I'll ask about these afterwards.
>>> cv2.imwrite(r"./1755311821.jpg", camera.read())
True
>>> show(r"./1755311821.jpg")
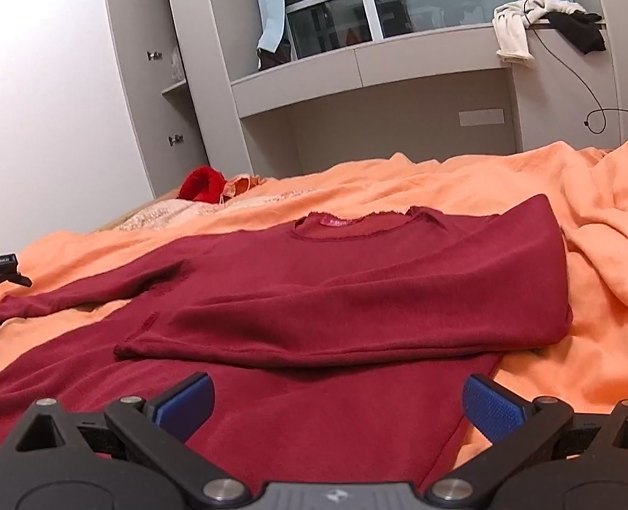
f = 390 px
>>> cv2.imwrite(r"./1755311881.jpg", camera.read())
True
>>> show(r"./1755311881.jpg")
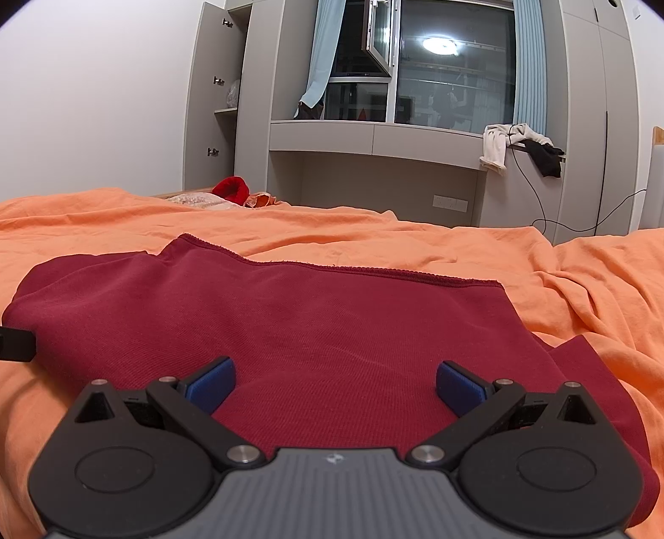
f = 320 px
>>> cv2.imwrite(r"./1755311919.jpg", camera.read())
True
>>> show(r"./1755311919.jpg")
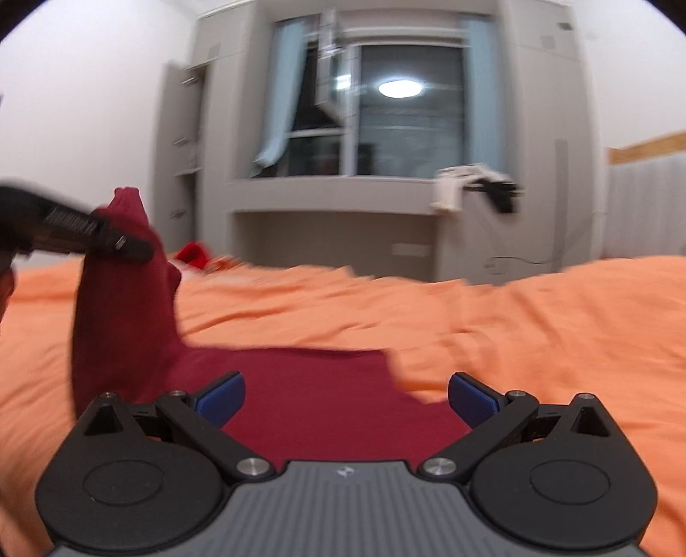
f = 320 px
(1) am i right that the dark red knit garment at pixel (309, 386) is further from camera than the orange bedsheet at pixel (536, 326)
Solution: no
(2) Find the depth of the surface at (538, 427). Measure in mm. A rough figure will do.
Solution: 74 mm
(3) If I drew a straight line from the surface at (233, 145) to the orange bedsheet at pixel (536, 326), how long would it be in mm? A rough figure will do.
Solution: 2021 mm
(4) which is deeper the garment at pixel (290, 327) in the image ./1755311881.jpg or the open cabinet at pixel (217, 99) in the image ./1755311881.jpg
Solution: the open cabinet
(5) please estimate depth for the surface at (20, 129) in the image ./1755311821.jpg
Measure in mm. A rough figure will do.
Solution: 1334 mm
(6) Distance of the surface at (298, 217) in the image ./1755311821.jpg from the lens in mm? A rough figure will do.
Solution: 571 mm
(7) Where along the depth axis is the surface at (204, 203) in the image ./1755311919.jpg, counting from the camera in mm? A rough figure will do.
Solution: 1928 mm
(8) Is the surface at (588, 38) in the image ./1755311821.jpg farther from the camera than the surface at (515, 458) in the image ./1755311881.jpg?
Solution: yes
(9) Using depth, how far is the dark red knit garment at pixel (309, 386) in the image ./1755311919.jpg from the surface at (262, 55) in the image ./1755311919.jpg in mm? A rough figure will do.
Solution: 2515 mm
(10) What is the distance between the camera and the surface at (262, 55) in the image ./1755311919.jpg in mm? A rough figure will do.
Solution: 1823 mm
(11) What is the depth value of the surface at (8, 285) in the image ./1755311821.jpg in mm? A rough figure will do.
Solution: 591 mm
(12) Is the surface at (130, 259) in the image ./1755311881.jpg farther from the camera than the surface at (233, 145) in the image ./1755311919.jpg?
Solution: no
